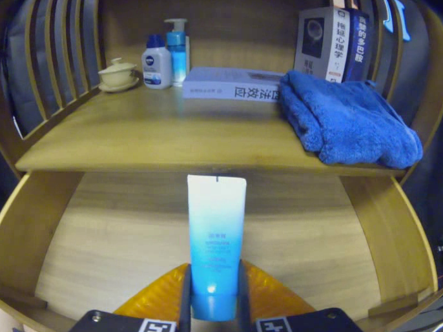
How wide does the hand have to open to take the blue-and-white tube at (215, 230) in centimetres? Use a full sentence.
The width of the blue-and-white tube at (215, 230) is 3.2 centimeters.
